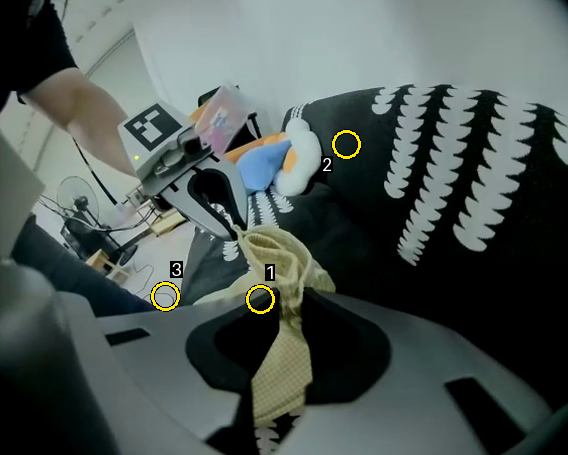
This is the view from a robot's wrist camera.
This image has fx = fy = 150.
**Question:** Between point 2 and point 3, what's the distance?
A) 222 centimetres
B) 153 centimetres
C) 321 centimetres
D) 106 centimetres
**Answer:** B) 153 centimetres

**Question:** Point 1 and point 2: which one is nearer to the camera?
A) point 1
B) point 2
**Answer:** A) point 1

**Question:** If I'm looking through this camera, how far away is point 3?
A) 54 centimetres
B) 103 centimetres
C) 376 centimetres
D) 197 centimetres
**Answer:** B) 103 centimetres

